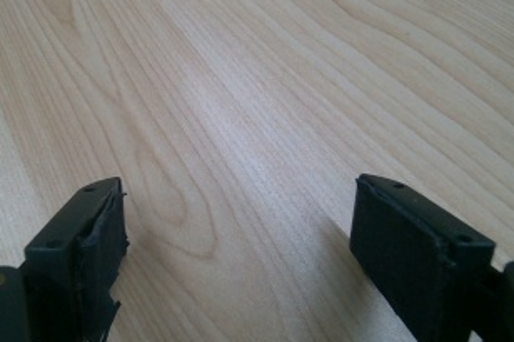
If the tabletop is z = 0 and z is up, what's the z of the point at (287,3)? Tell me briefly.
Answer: Its height is 0.0 cm.
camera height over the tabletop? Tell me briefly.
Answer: The camera is at 10.0 cm.
